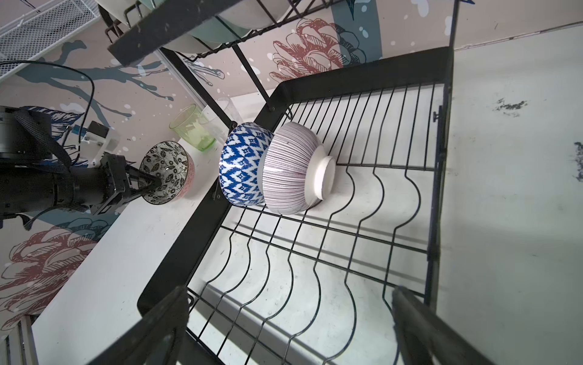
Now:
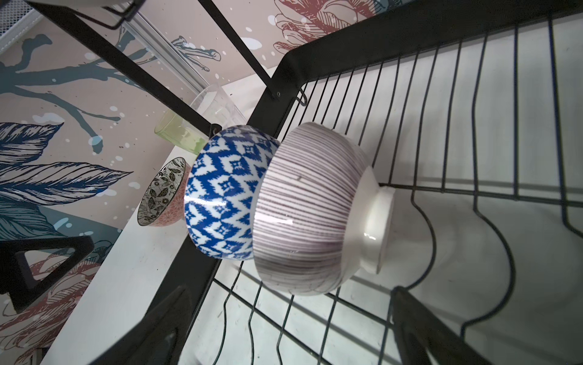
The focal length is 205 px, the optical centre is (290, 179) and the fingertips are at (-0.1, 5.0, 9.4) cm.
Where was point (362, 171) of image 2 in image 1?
[317, 145]
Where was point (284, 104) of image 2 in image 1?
[276, 116]
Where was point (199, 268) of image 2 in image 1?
[213, 214]
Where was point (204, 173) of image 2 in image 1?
[233, 144]
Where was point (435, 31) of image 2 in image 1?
[369, 83]
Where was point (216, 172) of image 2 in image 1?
[240, 144]
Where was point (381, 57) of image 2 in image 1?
[340, 93]
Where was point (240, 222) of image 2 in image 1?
[252, 172]
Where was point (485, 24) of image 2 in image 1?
[393, 83]
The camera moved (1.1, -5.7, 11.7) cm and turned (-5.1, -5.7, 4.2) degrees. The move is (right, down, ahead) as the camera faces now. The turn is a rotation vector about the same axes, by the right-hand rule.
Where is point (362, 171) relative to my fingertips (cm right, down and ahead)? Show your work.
In image 1: (317, 145)
Lens distortion: small, but non-square pixels can throw off triangulation
Depth by eye ≈ 11.5 cm
Right of the camera = (x - centre x) × depth / focal length = (362 - 290) × 11.5 / 205 = 4.0 cm
Down from the camera = (y - centre y) × depth / focal length = (171 - 179) × 11.5 / 205 = -0.4 cm
Offset = (right, down, depth) - fingertips = (4.0, -0.4, 11.5) - (-0.1, 5.0, 9.4) = (4.1, -5.4, 2.1) cm
Would closing now pinch that exact spot? no
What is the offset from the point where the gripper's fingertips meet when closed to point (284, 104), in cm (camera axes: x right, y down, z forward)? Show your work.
In image 1: (276, 116)
Lens distortion: small
With the camera's turn undone = (276, 116) rotated by (5.1, 5.7, -4.2) degrees = (291, 96)
Shift in y = 96 - 104 = -8 px, too small to triangulate
Depth by eye ≈ 28.8 cm
Right of the camera ≈ -0.8 cm
Down from the camera ≈ -9.9 cm
Offset = (right, down, depth) - fingertips = (-0.8, -9.9, 28.8) - (-0.1, 5.0, 9.4) = (-0.7, -14.9, 19.4) cm
Would closing now pinch that exact spot? no
